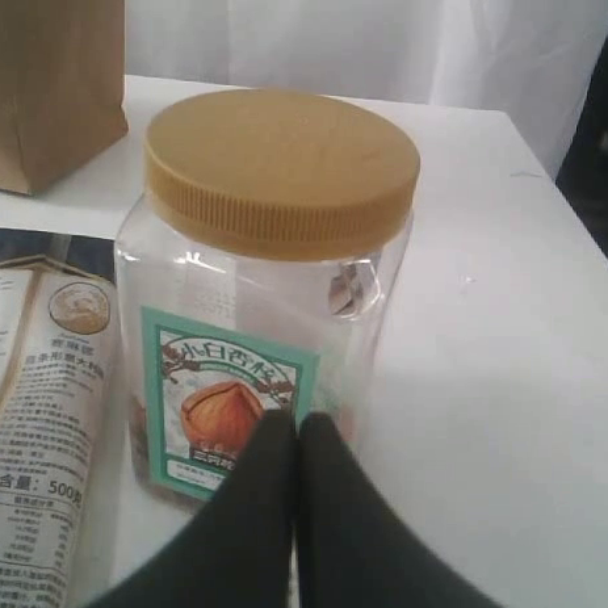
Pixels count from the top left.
What is the longest dimension of the jar in inches? Round it.
6in

Measured side to side, is the jar larger than 7in? (Y/N)
N

So how far away from us is the jar in this picture in inches? Round it.
7in

